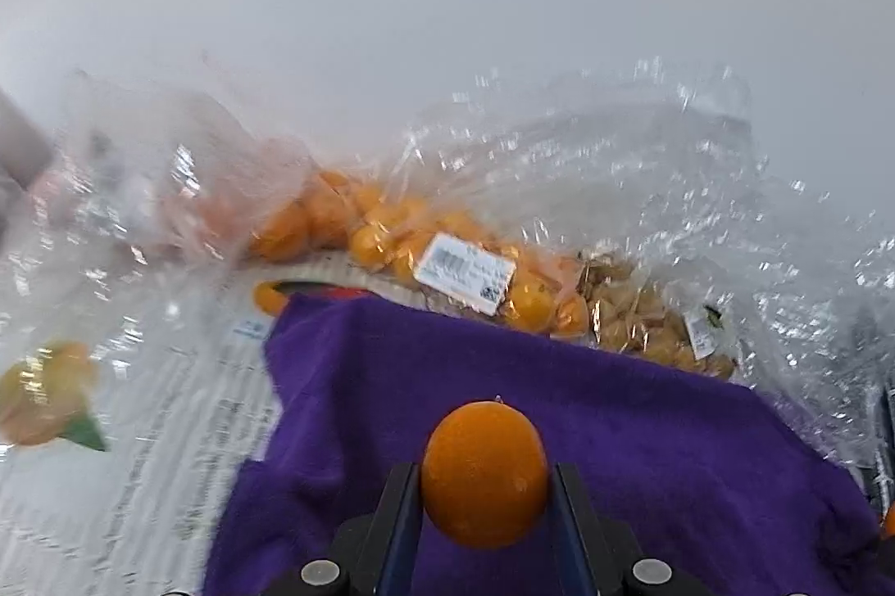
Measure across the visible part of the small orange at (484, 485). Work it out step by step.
Real size ≈ 3.6 cm
Endpoints: (484, 401), (484, 548)
Size in pixels = 548 - 401 = 147 px
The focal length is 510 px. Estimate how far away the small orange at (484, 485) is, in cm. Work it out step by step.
Distance = focal length · real size / size in pixels = 510 · 3.6 / 147 = 12.5 cm
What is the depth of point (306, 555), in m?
0.141
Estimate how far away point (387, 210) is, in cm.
33.0
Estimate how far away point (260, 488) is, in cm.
13.6
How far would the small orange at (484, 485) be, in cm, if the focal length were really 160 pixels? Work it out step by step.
Distance = focal length · real size / size in pixels = 160 · 3.6 / 147 = 3.9 cm
